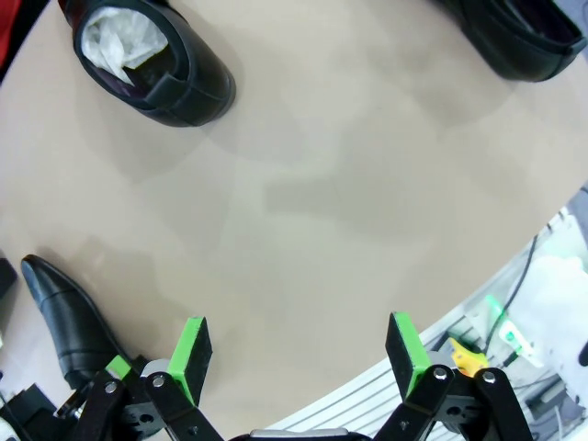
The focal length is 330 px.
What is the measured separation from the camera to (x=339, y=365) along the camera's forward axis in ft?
1.152

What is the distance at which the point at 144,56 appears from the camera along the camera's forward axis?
0.794 ft

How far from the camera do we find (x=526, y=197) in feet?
0.910

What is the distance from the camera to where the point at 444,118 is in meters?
0.269

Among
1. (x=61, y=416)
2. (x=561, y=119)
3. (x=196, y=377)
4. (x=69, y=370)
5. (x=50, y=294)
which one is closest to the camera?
(x=196, y=377)

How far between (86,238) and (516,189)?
47.2 cm

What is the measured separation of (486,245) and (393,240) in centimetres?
10.0

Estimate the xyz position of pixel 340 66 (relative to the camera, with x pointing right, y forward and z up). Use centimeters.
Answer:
(4.0, 26.6, 14.0)

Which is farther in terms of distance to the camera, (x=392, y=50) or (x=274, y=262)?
(x=274, y=262)

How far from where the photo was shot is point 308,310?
33.4 centimetres

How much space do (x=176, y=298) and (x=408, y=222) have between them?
0.836 feet

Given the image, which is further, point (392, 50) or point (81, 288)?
point (81, 288)

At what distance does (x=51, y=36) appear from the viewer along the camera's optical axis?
0.274 meters

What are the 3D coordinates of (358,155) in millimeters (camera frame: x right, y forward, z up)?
(57, 287, 63)

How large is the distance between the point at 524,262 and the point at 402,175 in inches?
11.41

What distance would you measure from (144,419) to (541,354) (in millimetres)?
473

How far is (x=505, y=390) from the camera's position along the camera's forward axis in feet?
0.259

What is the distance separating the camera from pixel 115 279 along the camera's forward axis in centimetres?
35.1

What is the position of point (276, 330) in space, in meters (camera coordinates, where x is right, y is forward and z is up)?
(-0.019, 0.345, -0.111)

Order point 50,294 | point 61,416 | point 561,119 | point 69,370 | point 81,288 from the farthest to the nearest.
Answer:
point 81,288 > point 50,294 > point 69,370 > point 561,119 > point 61,416

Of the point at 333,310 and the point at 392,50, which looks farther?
the point at 333,310

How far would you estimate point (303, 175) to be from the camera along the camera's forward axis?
29.7 cm

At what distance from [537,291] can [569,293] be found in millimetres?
54
